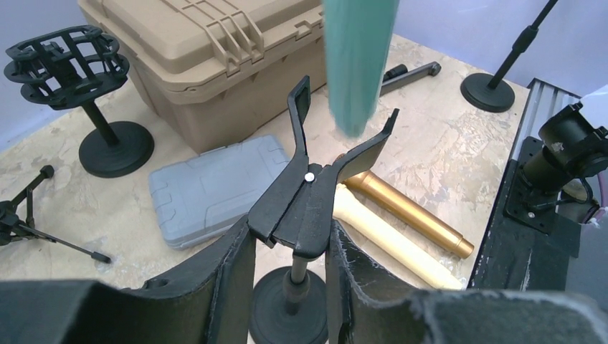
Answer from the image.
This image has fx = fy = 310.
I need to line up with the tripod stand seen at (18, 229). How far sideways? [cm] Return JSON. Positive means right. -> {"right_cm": -34.4}
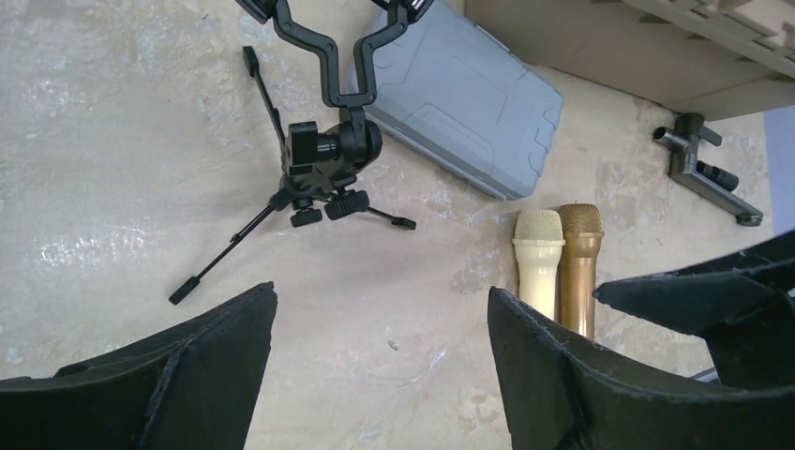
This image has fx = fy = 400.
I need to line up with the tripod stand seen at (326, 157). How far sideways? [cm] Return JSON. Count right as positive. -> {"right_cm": -2.0}
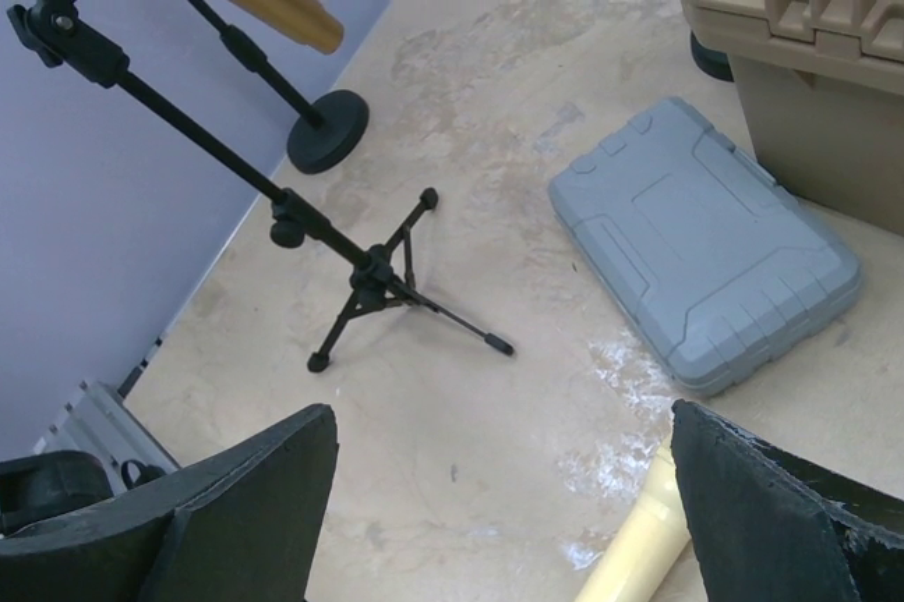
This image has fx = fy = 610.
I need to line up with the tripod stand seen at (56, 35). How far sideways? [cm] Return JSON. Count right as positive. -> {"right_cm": -20.9}
